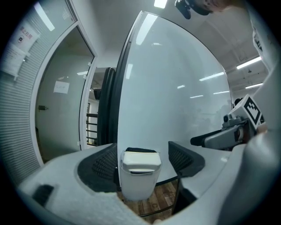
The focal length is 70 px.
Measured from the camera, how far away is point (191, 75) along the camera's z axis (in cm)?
19.2

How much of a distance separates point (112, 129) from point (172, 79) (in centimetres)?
20.2

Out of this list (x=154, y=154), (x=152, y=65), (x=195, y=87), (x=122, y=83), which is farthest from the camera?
(x=195, y=87)

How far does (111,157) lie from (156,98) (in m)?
0.142

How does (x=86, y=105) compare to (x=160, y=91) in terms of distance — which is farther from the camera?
(x=86, y=105)

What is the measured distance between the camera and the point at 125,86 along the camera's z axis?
0.449 feet

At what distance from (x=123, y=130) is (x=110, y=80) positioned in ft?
0.346

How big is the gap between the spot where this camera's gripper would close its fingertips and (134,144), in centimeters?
4.2

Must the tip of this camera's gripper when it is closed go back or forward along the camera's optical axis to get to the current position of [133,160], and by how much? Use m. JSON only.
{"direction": "back", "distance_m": 0.036}

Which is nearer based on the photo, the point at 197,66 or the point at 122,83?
the point at 122,83

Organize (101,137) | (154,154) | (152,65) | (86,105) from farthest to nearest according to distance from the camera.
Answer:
(86,105) > (152,65) > (101,137) > (154,154)

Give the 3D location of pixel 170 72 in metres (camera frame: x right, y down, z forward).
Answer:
(0.083, -0.114, 0.168)

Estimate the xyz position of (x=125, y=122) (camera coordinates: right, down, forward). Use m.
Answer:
(-0.033, 0.023, 0.135)

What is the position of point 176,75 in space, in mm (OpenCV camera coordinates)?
(110, -114, 174)

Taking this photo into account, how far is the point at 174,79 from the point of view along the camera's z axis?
0.560 feet

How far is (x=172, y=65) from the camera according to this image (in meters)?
0.172

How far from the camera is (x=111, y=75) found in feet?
0.397

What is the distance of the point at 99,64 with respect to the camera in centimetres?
123.1

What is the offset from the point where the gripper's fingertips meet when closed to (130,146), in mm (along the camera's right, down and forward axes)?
(-33, 24, 25)

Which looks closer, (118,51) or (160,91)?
(160,91)

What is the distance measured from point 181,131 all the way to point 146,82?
0.542ft

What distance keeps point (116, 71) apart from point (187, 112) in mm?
225

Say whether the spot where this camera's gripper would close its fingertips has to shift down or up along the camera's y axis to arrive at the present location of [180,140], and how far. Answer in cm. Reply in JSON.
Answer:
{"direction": "down", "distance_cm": 3.0}

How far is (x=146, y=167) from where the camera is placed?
73 mm

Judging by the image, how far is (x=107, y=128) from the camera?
117 millimetres

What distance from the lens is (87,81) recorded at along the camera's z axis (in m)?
1.089

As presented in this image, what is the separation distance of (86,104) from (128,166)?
5.211ft
